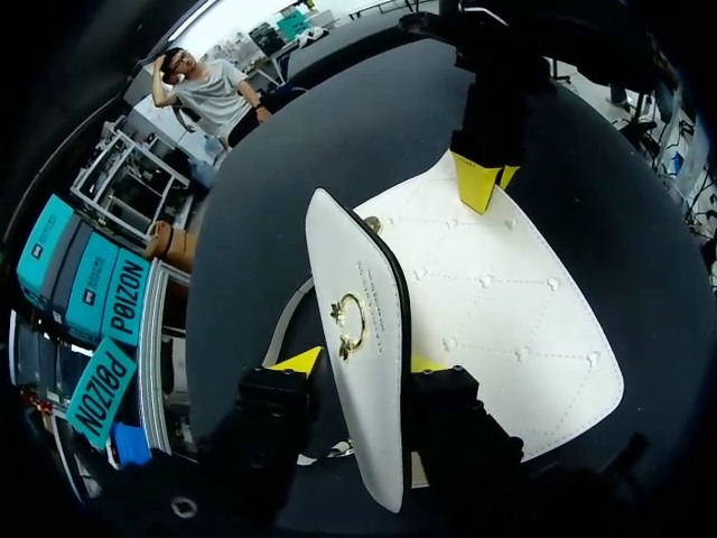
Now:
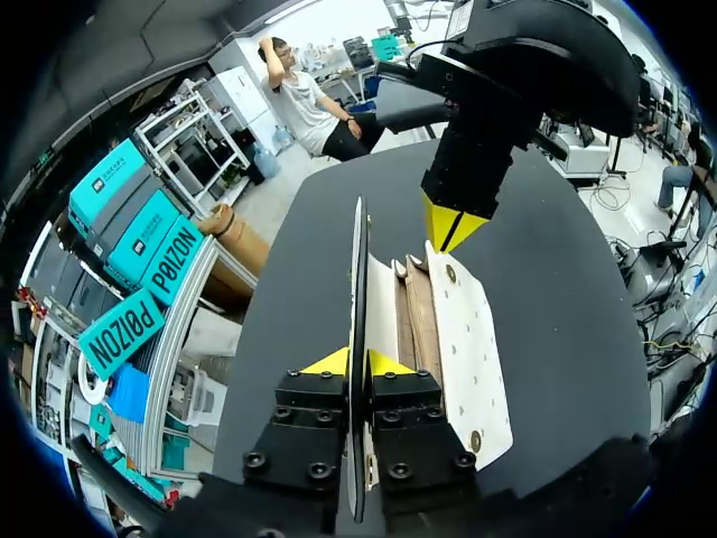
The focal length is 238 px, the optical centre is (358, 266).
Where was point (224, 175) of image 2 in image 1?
[169, 201]
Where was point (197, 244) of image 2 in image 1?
[146, 273]
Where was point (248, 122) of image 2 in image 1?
[176, 142]
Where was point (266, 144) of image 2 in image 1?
[199, 156]
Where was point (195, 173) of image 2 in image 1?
[139, 209]
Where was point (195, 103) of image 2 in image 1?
[120, 142]
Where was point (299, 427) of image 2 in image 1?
on the gripper
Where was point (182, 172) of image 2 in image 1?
[126, 213]
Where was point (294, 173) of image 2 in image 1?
hidden
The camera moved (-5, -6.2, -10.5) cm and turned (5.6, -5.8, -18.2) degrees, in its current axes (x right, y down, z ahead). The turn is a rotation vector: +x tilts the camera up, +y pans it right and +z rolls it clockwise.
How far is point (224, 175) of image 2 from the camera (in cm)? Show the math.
Same point in image 1: (169, 201)
Lens distortion: too large to triangulate
Depth ≈ 306.5 cm
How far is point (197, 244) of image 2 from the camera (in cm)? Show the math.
Same point in image 1: (146, 273)
Lens distortion: too large to triangulate
Depth ≈ 81.8 cm
